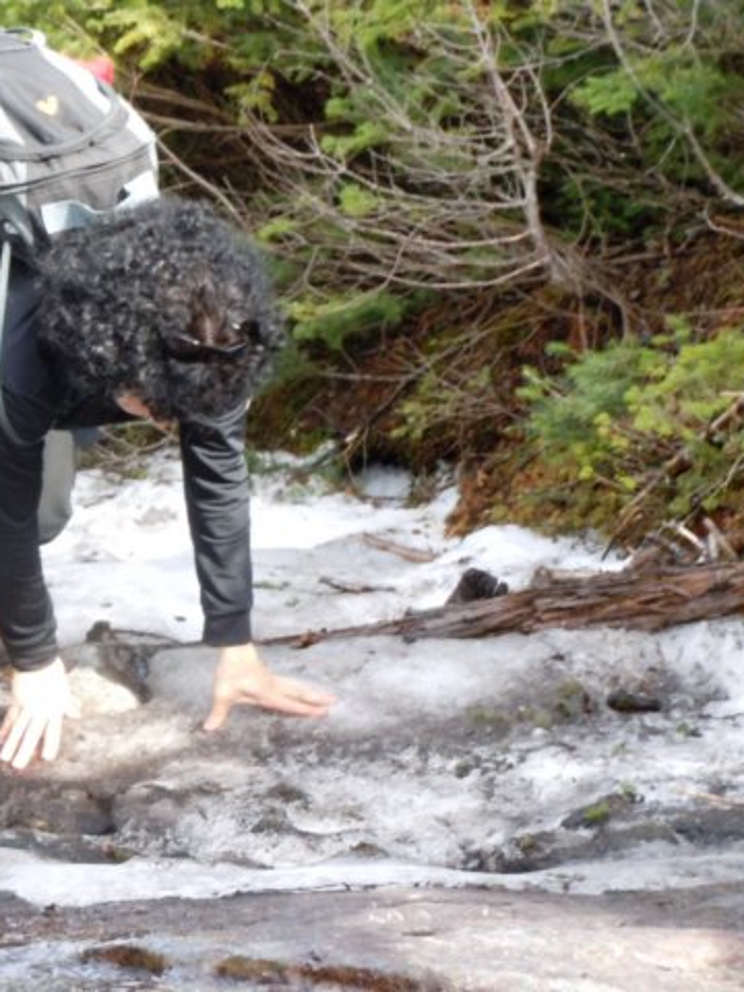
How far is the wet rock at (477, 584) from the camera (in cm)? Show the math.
Edges: (445, 602), (509, 588)
True size ≈ 20.3 cm
Size in the image = √((509 − 445)² + (602 − 588)²) = 66 px
Focal length ≈ 1610 px
Depth = focal length × true size ÷ size in the image = 1610 × 20.3 ÷ 66 = 495.2 cm
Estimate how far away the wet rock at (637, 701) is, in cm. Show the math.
Edges: (607, 698), (662, 708)
True size ≈ 14.1 cm
Size in the image = √((662 − 607)² + (708 − 698)²) = 56 px
Depth = focal length × true size ÷ size in the image = 1610 × 14.1 ÷ 56 = 405.4 cm
